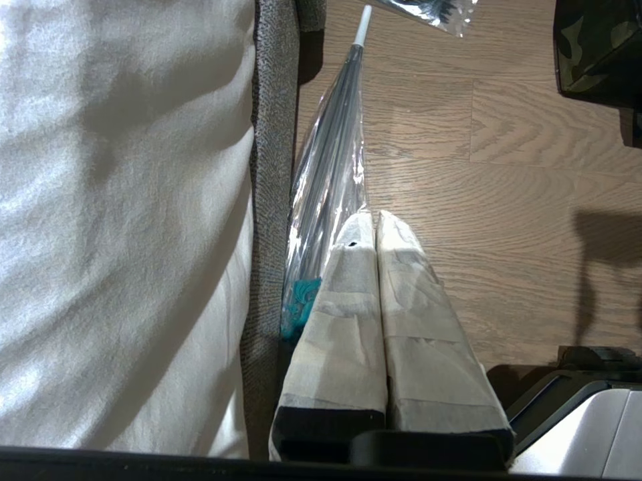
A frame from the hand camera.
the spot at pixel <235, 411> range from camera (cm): 29
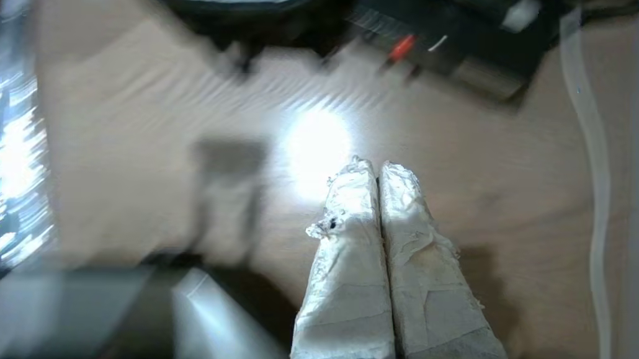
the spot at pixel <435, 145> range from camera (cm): 69
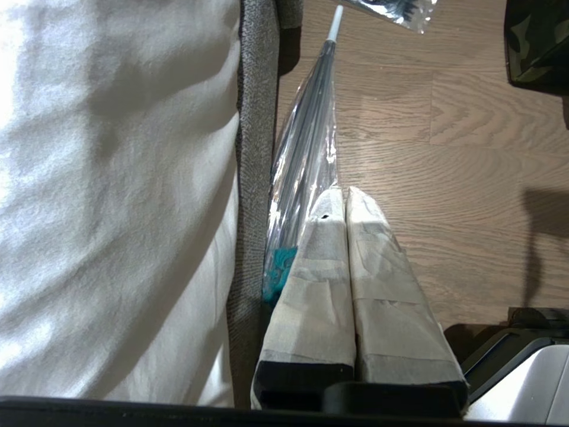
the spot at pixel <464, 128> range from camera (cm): 65
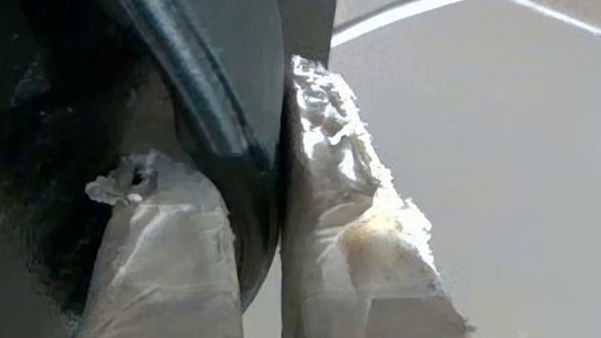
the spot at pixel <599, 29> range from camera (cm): 47
